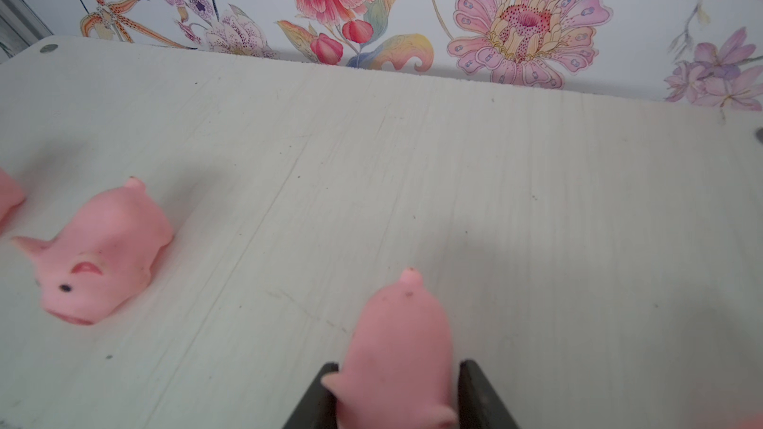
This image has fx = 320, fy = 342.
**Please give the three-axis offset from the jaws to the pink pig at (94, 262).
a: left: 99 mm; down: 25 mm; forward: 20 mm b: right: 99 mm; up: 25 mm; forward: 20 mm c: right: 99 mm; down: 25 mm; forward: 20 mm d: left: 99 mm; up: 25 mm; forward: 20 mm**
d

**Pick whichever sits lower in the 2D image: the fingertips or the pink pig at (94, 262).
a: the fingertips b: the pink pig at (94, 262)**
a

